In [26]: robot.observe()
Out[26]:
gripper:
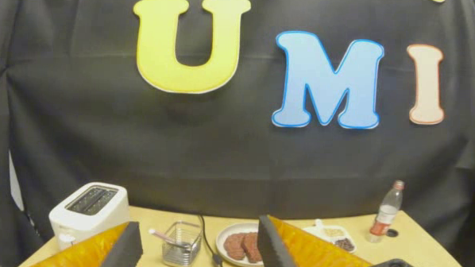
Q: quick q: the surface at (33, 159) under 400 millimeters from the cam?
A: nope
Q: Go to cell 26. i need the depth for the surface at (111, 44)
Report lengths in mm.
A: roughly 683 millimeters
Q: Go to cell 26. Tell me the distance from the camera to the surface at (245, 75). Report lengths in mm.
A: roughly 733 millimeters
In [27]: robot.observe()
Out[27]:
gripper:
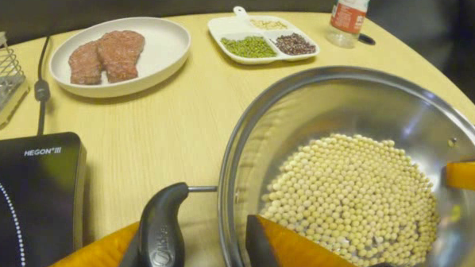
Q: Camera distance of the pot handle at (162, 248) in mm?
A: roughly 107 millimeters
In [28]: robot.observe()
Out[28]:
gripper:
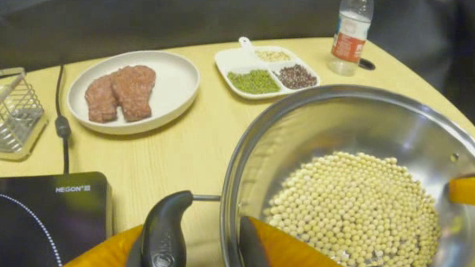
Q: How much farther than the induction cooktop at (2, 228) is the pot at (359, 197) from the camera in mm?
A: roughly 99 millimeters
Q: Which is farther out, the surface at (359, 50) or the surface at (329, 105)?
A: the surface at (359, 50)
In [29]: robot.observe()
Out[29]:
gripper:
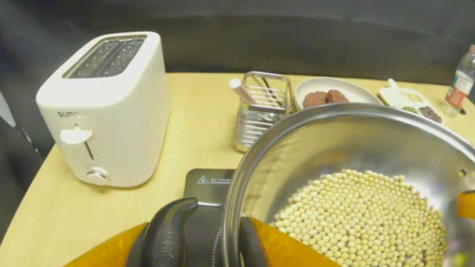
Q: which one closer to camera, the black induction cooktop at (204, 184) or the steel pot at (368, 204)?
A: the steel pot
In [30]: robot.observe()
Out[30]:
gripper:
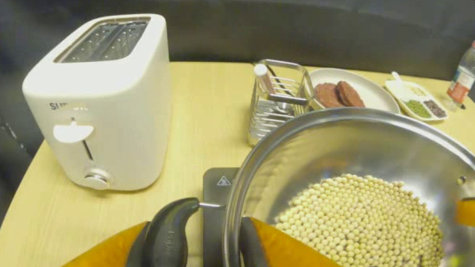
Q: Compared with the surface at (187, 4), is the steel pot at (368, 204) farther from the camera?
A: nope
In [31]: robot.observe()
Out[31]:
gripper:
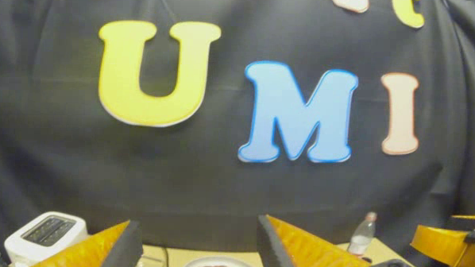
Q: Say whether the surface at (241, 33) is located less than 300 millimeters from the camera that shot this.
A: nope
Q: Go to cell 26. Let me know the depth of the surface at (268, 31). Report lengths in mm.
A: roughly 709 millimeters
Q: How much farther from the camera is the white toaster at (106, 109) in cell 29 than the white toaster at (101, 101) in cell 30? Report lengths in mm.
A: 50 millimeters
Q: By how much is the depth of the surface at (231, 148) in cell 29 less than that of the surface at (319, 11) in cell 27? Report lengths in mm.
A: 112 millimeters
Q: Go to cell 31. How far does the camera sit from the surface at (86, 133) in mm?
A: roughly 654 millimeters
